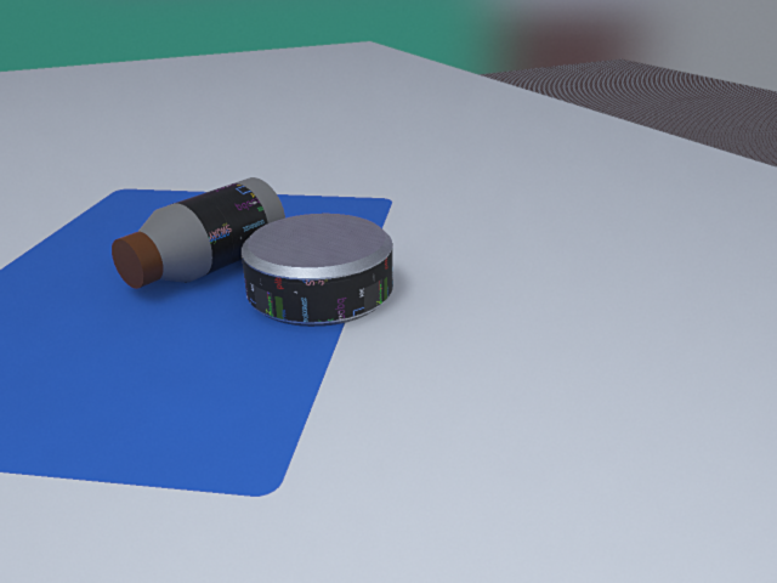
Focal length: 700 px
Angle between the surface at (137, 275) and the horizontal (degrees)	90
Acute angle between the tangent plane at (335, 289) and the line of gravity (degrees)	0
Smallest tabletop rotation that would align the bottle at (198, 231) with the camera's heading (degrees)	39
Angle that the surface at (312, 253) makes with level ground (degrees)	0
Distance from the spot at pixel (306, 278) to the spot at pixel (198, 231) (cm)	8.5
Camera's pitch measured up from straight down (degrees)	62
